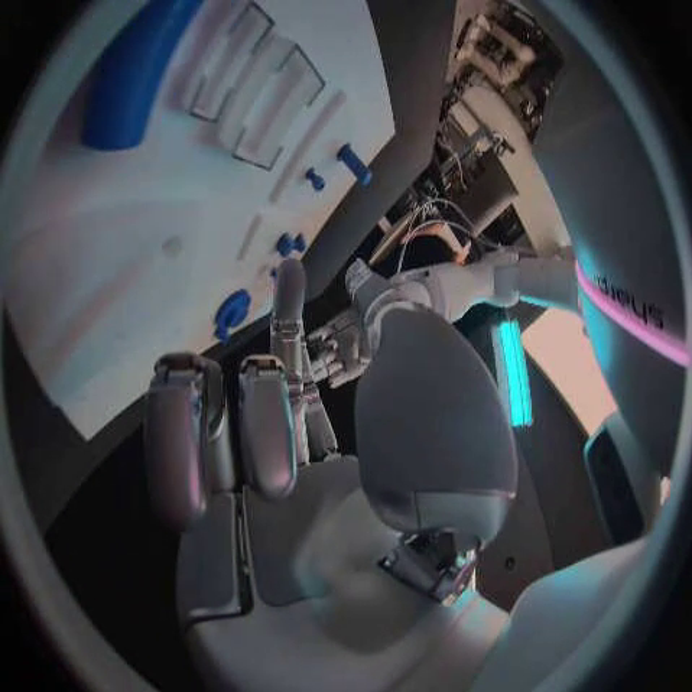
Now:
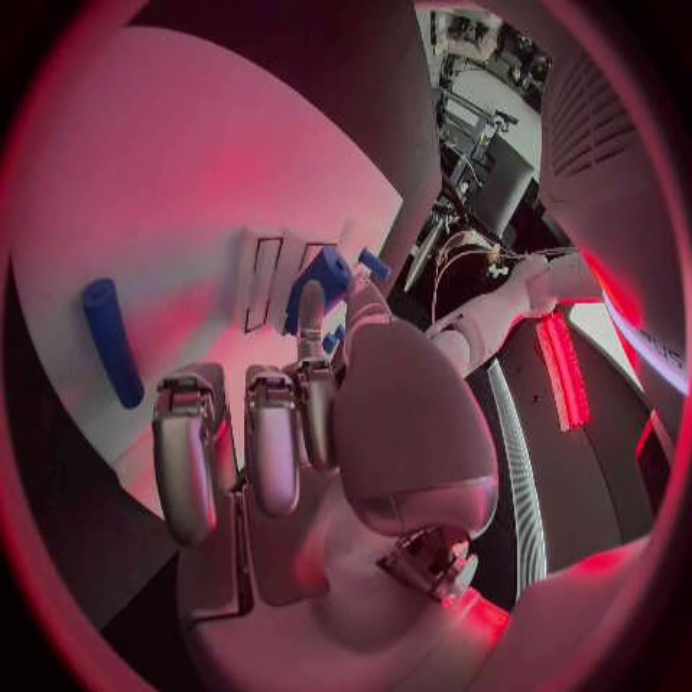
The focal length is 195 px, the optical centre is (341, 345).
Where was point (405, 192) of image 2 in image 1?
[399, 124]
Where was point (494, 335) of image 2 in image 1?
[457, 305]
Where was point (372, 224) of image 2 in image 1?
[360, 123]
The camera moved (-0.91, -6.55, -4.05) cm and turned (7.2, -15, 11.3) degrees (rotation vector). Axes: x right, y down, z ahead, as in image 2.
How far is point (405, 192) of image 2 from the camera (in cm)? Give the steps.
In image 1: (399, 124)
Lens distortion: too large to triangulate
Estimated depth ~ 26.9 cm
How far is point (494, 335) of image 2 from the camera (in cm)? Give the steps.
In image 1: (457, 305)
Lens distortion: too large to triangulate
Estimated depth ~ 33.1 cm
